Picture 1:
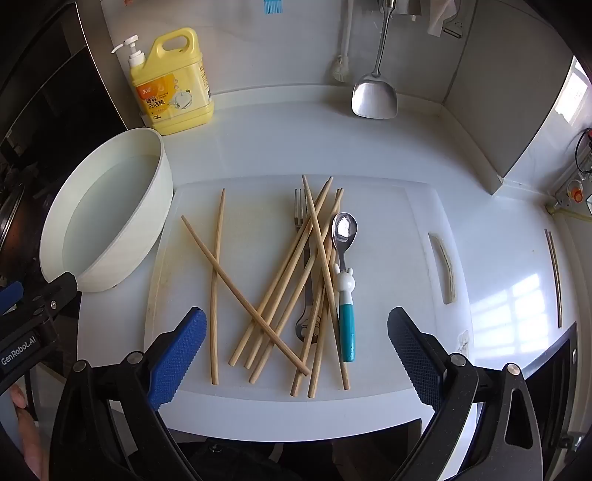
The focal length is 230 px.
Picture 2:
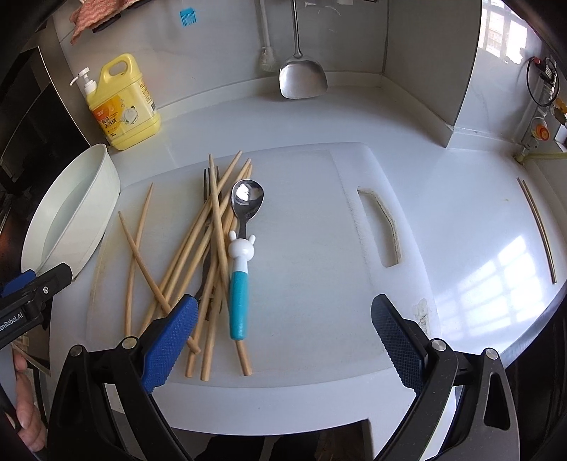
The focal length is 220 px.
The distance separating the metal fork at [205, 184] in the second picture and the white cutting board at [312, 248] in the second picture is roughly 5.9 inches.
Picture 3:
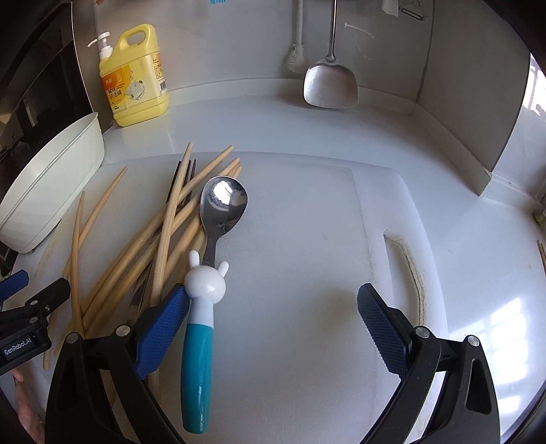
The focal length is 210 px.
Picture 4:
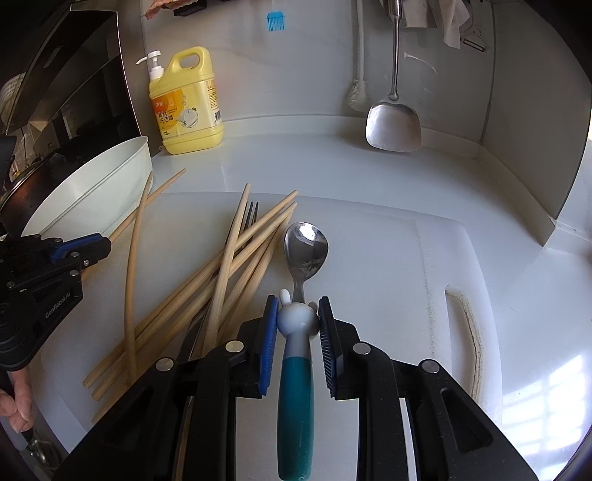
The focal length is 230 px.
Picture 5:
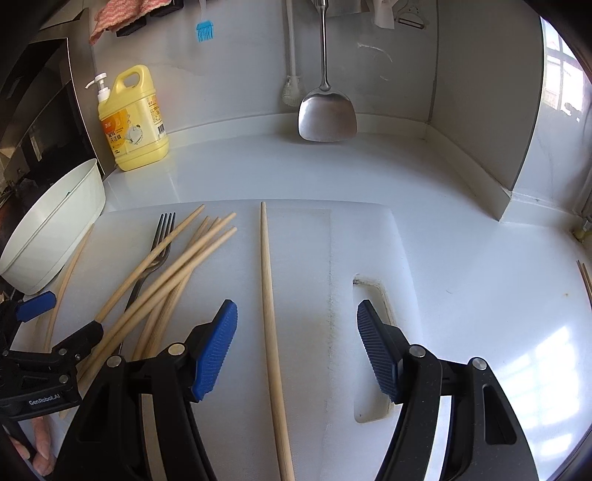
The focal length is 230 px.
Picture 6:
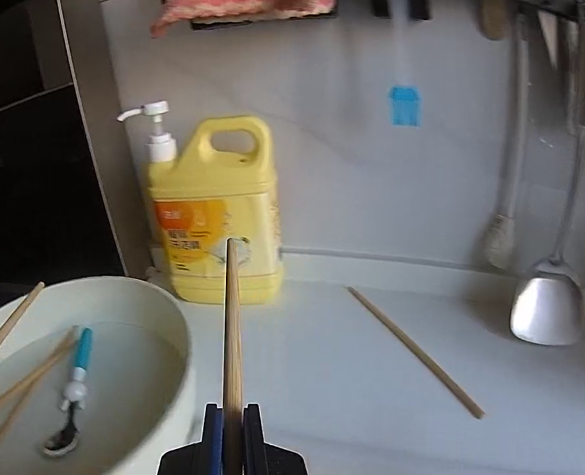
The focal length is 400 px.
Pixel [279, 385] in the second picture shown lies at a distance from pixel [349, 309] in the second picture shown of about 3.3 inches.
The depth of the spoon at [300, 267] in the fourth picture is 6.0 inches.
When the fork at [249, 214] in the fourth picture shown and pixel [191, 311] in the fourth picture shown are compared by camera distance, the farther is the fork at [249, 214] in the fourth picture shown.
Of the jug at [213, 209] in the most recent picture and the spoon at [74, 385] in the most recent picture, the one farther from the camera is the jug.
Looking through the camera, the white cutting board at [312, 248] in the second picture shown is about 7.7 inches away.
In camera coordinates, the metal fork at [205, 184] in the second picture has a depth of 9.7 inches.
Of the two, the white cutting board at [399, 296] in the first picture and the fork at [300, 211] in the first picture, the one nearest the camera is the white cutting board.
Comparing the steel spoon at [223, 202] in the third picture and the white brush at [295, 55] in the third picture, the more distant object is the white brush.
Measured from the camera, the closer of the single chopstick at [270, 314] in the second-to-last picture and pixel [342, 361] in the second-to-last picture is pixel [342, 361] in the second-to-last picture.
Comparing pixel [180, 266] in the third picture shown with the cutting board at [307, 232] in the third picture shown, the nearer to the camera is pixel [180, 266] in the third picture shown.
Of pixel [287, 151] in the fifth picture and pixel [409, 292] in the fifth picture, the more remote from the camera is pixel [287, 151] in the fifth picture.
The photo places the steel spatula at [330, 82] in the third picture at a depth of 10.8 inches.
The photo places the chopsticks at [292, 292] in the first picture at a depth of 9.0 inches.
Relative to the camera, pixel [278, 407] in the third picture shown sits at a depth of 3.1 inches.
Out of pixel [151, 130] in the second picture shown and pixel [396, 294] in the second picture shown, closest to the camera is pixel [396, 294] in the second picture shown.
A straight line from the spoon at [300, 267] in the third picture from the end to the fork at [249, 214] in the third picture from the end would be 2.9 inches long.
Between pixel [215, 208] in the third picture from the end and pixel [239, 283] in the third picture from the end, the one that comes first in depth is pixel [239, 283] in the third picture from the end.
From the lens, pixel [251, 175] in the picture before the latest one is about 11.2 inches away.
